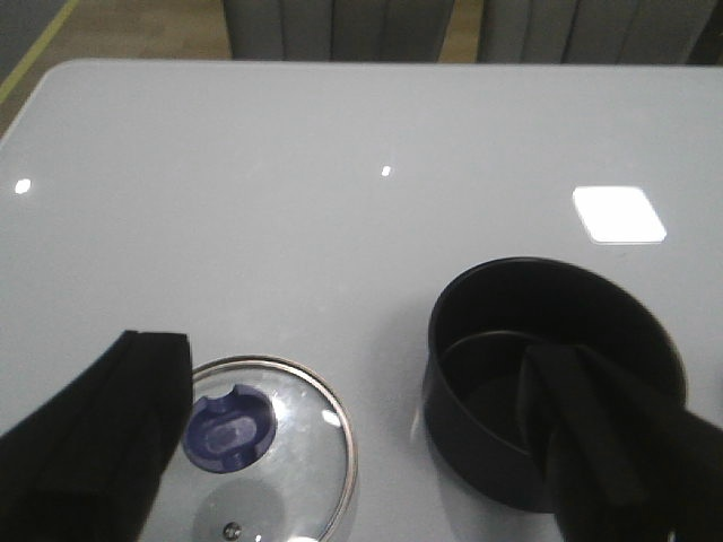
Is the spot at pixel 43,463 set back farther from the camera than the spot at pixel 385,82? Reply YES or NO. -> NO
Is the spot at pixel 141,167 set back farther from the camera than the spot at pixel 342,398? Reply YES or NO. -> YES
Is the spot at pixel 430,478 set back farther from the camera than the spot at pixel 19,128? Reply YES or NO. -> NO
